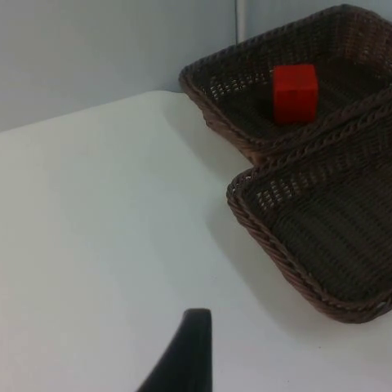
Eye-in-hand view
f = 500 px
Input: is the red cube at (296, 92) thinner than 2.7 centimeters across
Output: No
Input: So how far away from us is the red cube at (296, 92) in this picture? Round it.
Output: 59 centimeters
